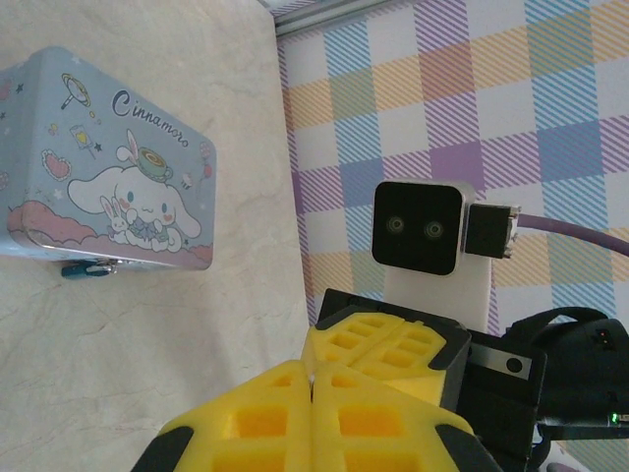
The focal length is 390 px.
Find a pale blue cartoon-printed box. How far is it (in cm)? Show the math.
Pixel: (108, 179)
Opposite edges: (102, 258), (110, 77)
Size in pixels = sqrt((110 - 102)^2 + (258 - 77)^2) = 181 px
Real size: about 12.9 cm
Depth = focal length * real size / size in pixels = 390 * 12.9 / 181 = 27.8 cm
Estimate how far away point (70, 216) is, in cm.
23.7
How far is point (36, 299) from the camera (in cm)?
28.6
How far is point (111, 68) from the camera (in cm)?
37.0
